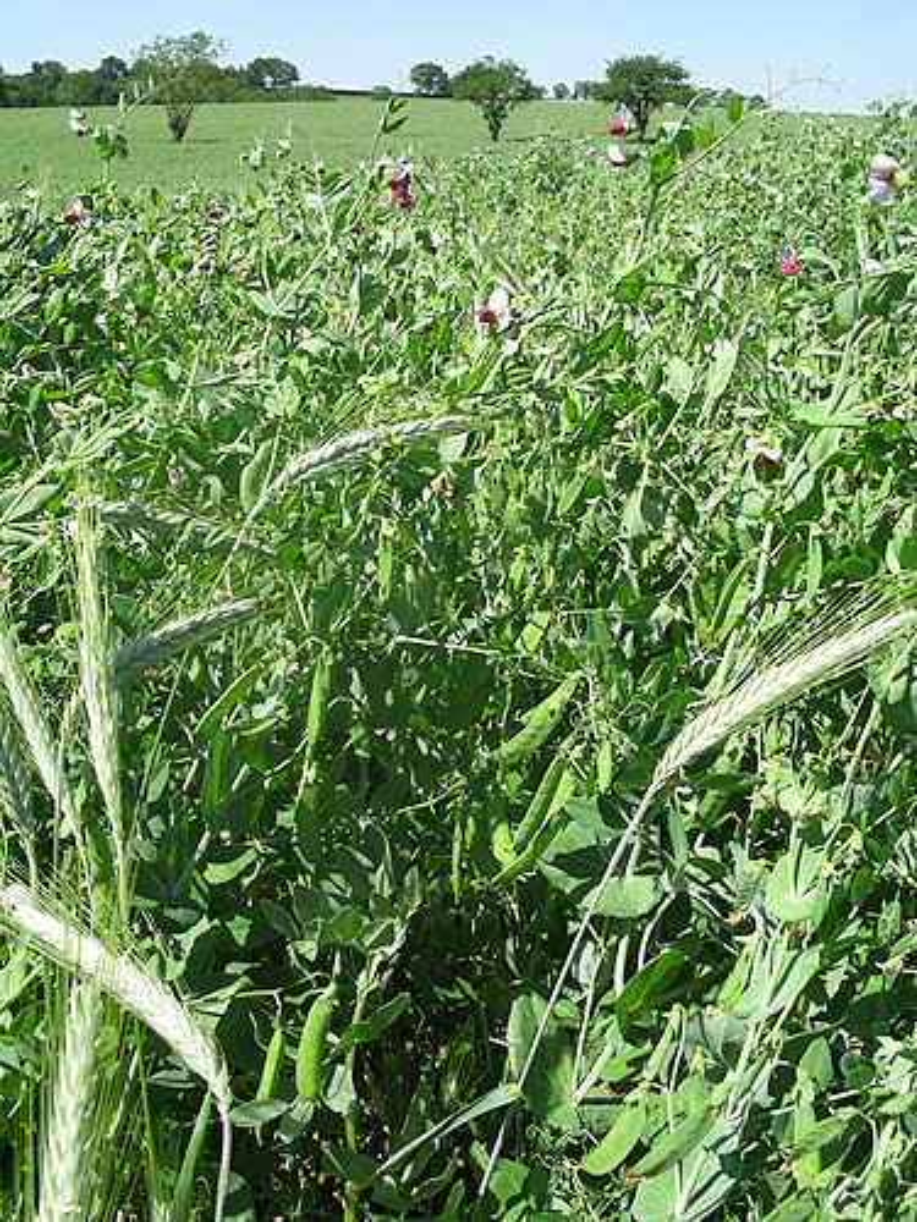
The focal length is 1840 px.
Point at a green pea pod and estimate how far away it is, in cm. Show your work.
Pixel: (314, 1044)
Opposite edges: (304, 1101), (331, 983)
Span in pixels = √((331 − 304)² + (1101 − 983)²) = 121 px
Physical span ≈ 4.5 cm
Distance from the camera = focal length × physical span / span in pixels = 1840 × 4.5 / 121 = 68.4 cm
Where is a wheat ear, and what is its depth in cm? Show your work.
Pixel: (101, 685)
Opposite edges: (81, 504), (125, 915)
Span in pixels = √((125 − 81)² + (915 − 504)²) = 413 px
Physical span ≈ 14.8 cm
Distance from the camera = focal length × physical span / span in pixels = 1840 × 14.8 / 413 = 65.9 cm
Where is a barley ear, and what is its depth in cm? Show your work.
Pixel: (177, 636)
Opposite edges: (116, 668), (255, 600)
Span in pixels = √((255 − 116)² + (668 − 600)²) = 155 px
Physical span ≈ 6.1 cm
Distance from the camera = focal length × physical span / span in pixels = 1840 × 6.1 / 155 = 72.4 cm
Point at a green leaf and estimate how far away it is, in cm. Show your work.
Pixel: (546, 1061)
Opposite edges: (522, 995), (563, 1125)
Span in pixels = √((563 − 522)² + (1125 − 995)²) = 136 px
Physical span ≈ 5.6 cm
Distance from the camera = focal length × physical span / span in pixels = 1840 × 5.6 / 136 = 75.8 cm
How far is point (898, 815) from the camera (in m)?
0.80
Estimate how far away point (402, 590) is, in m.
0.85
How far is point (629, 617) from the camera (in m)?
0.92
